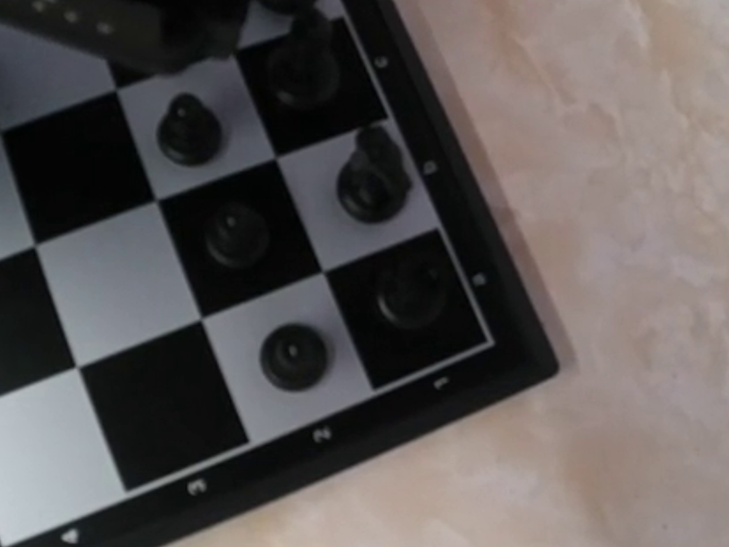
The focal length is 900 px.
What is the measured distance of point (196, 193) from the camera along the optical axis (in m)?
0.22

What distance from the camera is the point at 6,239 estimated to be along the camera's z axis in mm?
212

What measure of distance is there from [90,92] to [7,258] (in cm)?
4.7

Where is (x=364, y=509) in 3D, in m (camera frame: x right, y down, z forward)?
(0.000, 0.060, 0.226)

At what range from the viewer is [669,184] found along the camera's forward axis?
0.843ft

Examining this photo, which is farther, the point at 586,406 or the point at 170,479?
the point at 586,406

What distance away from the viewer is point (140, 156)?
221 mm

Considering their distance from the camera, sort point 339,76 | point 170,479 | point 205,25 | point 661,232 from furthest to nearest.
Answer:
1. point 661,232
2. point 339,76
3. point 170,479
4. point 205,25

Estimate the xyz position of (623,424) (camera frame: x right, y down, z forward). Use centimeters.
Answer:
(7.1, 4.2, 24.0)

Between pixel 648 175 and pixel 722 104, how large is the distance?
3.8 cm

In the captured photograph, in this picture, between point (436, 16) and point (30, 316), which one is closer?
point (30, 316)

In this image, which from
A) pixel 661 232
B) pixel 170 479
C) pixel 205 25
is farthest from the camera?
pixel 661 232

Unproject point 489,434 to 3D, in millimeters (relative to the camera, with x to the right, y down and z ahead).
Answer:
(33, 43, 235)

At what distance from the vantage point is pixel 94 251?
0.21 metres

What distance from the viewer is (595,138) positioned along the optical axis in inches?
10.11

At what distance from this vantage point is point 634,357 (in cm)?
24.4

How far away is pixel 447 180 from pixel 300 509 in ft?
0.30

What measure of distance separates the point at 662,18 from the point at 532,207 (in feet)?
0.26

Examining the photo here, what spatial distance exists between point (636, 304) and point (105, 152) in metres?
0.15

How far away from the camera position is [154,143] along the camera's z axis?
222mm

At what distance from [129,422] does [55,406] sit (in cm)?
1.8

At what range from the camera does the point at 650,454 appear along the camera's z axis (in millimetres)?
239

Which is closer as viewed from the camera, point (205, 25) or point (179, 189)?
point (205, 25)
